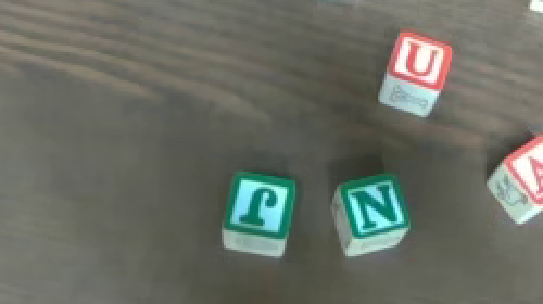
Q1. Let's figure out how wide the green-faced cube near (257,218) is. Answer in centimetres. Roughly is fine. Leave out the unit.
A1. 3

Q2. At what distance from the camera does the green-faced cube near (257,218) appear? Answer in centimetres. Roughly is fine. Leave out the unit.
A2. 33

